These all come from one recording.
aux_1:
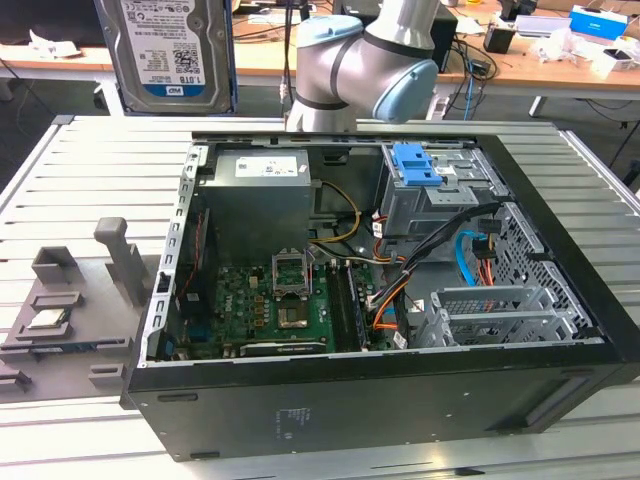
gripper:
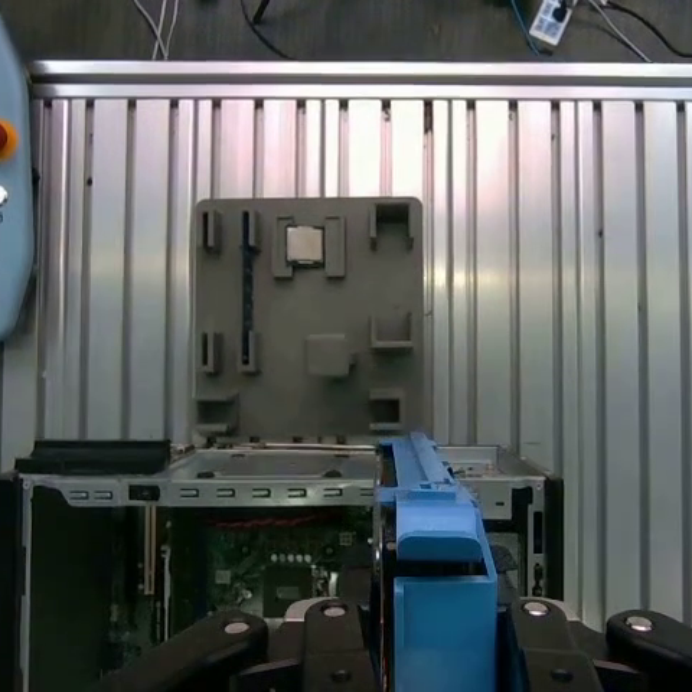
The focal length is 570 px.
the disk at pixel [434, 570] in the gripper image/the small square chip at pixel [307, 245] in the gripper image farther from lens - The small square chip.
